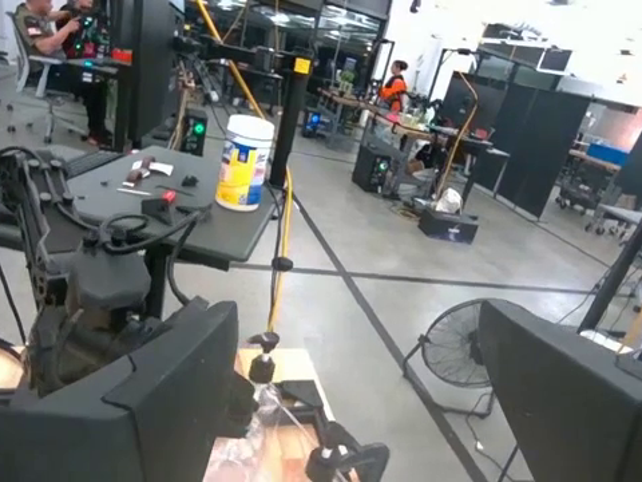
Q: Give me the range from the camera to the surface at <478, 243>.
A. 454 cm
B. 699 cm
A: A.
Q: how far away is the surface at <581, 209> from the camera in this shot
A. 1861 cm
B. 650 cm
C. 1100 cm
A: B.
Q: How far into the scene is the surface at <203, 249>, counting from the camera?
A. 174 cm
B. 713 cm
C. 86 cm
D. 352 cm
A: C.
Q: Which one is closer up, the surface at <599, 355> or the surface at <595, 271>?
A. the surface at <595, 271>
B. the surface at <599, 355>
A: B.
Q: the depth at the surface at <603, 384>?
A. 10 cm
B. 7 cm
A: B.
